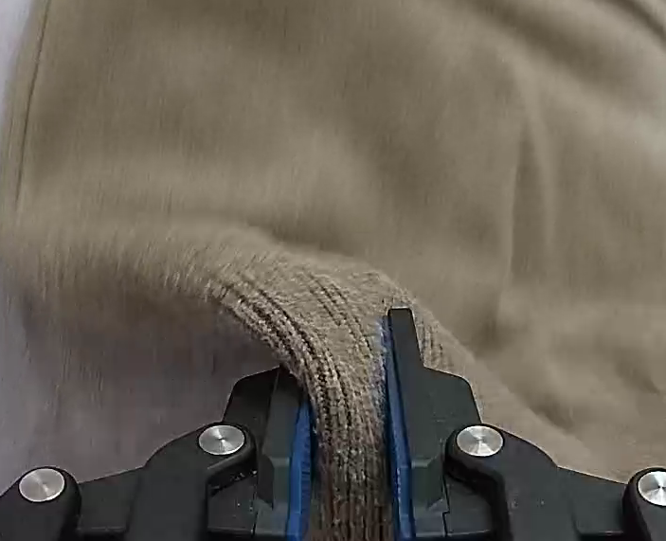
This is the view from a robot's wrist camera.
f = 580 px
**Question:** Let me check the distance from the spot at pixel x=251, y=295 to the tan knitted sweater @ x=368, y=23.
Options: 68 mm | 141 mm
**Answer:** 141 mm

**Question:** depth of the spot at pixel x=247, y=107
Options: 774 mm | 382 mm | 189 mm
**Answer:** 189 mm

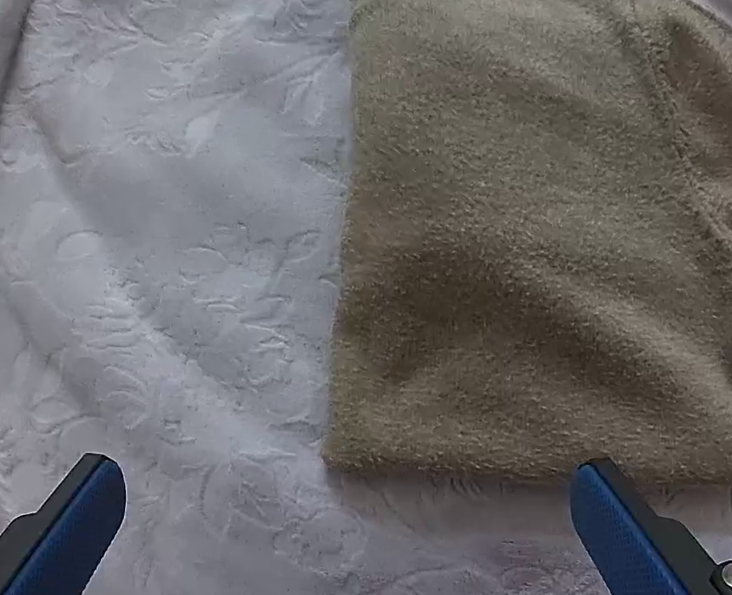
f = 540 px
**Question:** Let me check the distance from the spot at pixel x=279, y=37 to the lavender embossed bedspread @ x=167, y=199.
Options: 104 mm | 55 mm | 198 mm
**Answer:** 104 mm

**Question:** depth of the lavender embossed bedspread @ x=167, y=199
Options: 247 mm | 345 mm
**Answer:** 247 mm

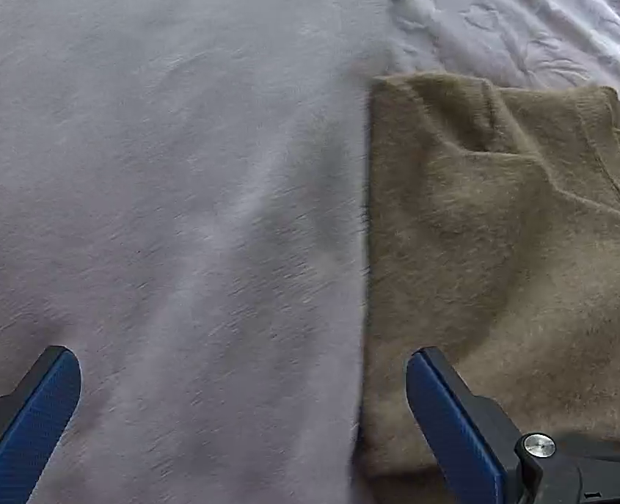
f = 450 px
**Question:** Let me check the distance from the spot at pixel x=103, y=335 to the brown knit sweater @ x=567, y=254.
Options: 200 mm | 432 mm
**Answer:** 200 mm

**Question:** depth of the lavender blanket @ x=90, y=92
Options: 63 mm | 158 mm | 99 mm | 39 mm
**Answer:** 158 mm

